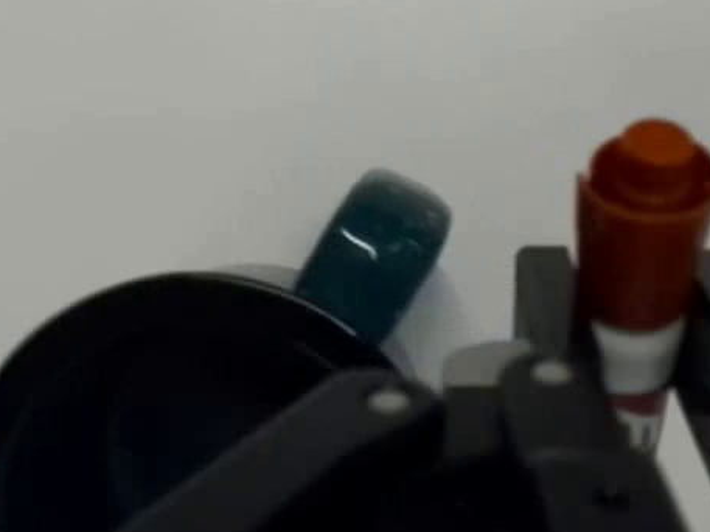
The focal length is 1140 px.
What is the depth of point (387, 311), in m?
0.246
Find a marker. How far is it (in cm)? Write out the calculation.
Position in the image: (650, 192)
Edges: (578, 265), (692, 295)
Span in the image = √((692 − 578)² + (295 − 265)²) = 118 px
Real span ≈ 1.6 cm
Depth = focal length × real span ÷ span in the image = 1140 × 1.6 ÷ 118 = 15.5 cm
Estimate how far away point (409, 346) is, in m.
0.322
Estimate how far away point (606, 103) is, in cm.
32.1
